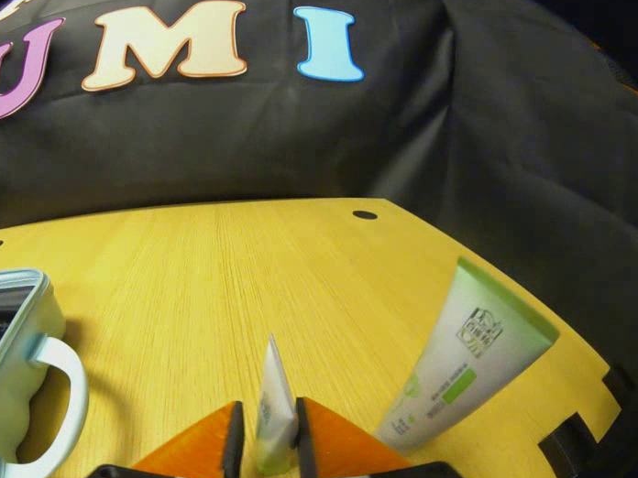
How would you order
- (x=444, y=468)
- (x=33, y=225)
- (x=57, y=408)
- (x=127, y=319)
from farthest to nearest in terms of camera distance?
(x=33, y=225), (x=127, y=319), (x=57, y=408), (x=444, y=468)

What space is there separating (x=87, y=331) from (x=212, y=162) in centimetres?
47.2

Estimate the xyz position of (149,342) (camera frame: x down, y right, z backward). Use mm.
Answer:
(103, -151, -216)

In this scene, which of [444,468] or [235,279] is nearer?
[444,468]

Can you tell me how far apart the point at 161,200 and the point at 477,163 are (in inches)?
30.83

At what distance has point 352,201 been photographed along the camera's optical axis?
711 mm

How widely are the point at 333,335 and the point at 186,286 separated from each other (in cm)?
18.1

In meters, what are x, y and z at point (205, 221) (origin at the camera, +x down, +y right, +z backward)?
(-0.042, -0.207, -0.514)

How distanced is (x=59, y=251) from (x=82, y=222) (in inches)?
5.89

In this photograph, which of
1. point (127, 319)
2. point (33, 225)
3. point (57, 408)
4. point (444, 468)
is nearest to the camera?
point (444, 468)

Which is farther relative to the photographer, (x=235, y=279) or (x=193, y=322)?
(x=235, y=279)

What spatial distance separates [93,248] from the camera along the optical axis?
14.68 inches

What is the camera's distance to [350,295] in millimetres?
335

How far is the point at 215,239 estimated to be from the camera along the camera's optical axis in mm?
442

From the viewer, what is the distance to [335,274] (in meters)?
0.378

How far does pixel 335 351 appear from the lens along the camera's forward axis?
246 mm

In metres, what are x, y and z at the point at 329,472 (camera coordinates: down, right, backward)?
(0.084, 0.008, -0.066)

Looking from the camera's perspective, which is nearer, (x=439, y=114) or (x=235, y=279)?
(x=235, y=279)

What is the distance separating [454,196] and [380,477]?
0.804 metres

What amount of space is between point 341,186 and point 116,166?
521 mm

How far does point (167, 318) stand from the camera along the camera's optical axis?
0.252 meters

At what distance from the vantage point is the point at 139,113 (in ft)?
1.519

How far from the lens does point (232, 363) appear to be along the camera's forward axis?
0.213m
